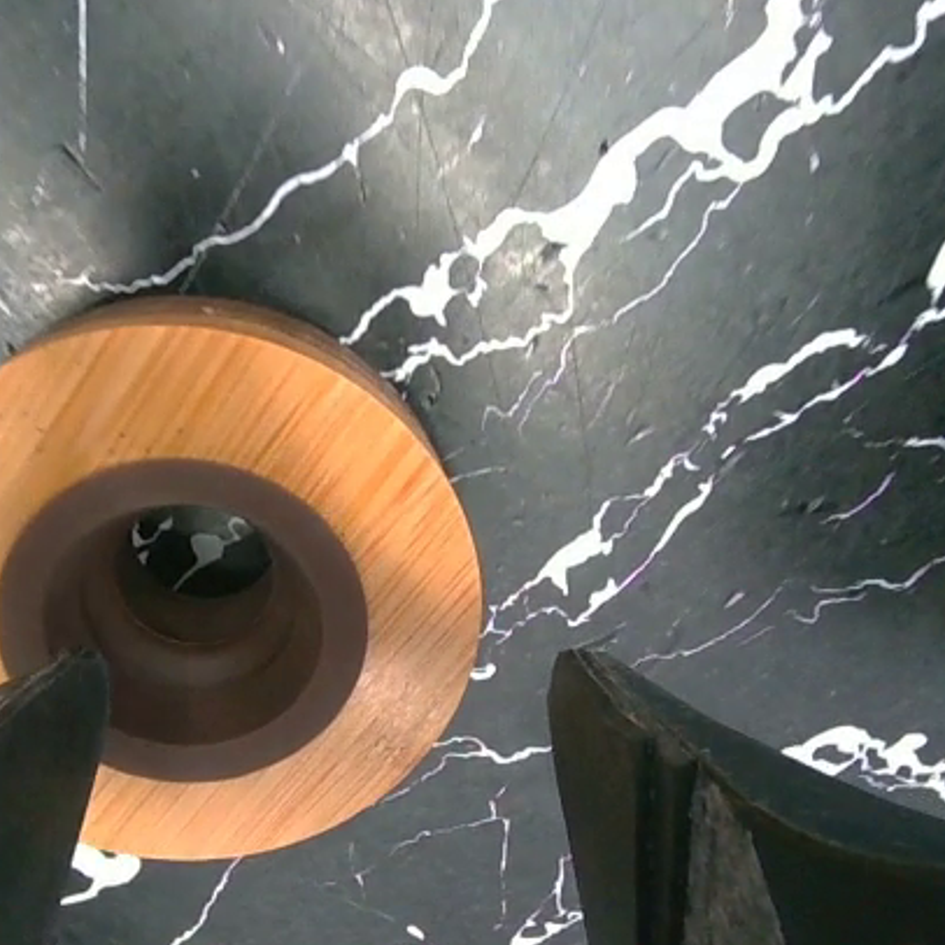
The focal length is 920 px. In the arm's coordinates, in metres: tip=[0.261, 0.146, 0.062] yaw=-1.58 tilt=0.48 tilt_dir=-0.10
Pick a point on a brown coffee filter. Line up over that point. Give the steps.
Brown coffee filter: pixel (273, 704)
Going straight down, the gripper lands at: (325, 645)
Offset right in the picture: about -0.010 m
Offset up in the picture: about -0.014 m
Picture right, in the arm's axes = (cos(yaw), sin(yaw)) = (cos(-1.58), sin(-1.58)) = (-0.009, -1.000)
Picture up, in the arm's axes = (-sin(yaw), cos(yaw)) = (1.000, -0.009)
Move = offset right * picture right + offset up * picture up = -0.010 * (-0.009, -1.000) + (-0.014) * (1.000, -0.009) = (-0.014, 0.010) m
Target = tip + move = (0.261, 0.146) + (-0.014, 0.010) = (0.247, 0.156) m
Distance to move = sqrt((-0.014)^2 + 0.010^2) = 0.017 m
Lined up before moving (within 0.02 m)? 0.017 < 0.02, so yes
